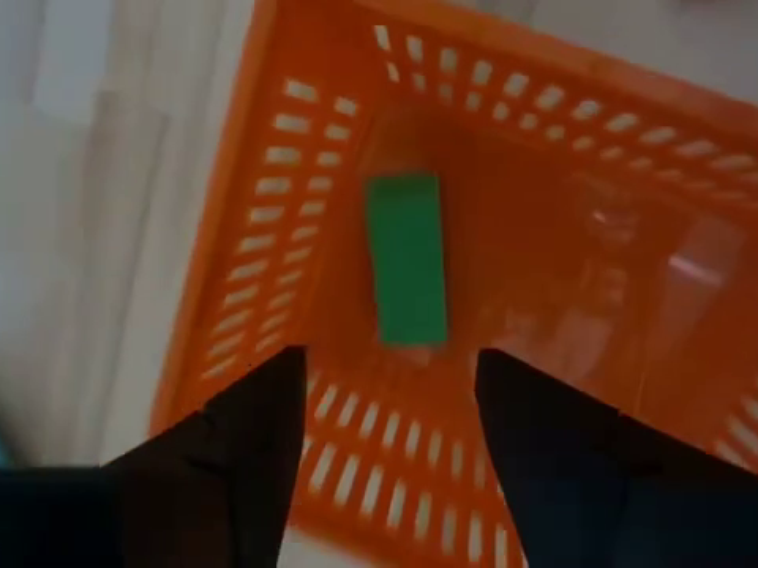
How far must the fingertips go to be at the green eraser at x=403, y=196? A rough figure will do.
The fingertips are 5 cm from the green eraser.

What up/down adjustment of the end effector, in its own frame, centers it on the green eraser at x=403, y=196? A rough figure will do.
It's 3 cm up in the gripper's frame.

